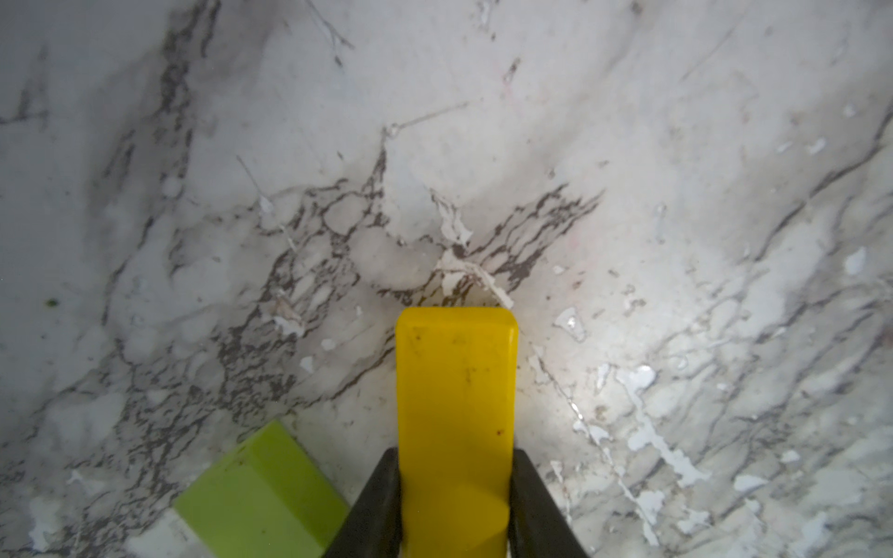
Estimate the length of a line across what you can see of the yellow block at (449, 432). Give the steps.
Actual size: about 2.6 cm
Endpoints: (398, 432), (513, 432)
Size in the image = 513 - 398 = 115 px
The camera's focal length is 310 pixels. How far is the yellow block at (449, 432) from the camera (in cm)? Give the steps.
Depth = focal length * actual size / size in the image = 310 * 2.6 / 115 = 7.0 cm
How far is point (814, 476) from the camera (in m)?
0.097
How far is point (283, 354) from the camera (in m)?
0.095
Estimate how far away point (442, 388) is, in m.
0.071
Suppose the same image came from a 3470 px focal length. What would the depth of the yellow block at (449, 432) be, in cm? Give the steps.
Depth = focal length * actual size / size in the image = 3470 * 2.6 / 115 = 78.5 cm
